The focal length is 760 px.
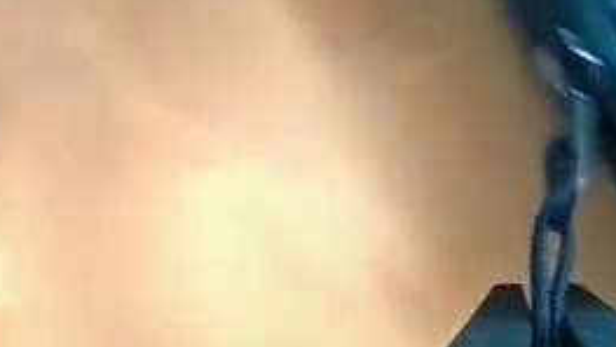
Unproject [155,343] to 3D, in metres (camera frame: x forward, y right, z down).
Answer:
(0.174, -0.032, 0.037)

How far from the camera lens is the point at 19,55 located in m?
0.200

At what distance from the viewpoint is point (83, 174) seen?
0.189 metres

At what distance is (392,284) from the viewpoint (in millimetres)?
175

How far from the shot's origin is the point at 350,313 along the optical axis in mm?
173

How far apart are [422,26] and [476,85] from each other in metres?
0.021

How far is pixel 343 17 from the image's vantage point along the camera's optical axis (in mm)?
200

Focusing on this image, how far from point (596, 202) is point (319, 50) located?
0.080 m

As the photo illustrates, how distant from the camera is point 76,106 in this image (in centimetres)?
19.5

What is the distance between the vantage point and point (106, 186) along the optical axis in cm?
18.7

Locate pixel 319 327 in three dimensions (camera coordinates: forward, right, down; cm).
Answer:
(17.3, 0.3, 3.4)

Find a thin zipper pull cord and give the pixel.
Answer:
(556,223)

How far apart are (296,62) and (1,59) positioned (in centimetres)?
6.9

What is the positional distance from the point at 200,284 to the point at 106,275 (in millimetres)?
20

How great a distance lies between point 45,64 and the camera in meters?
0.199
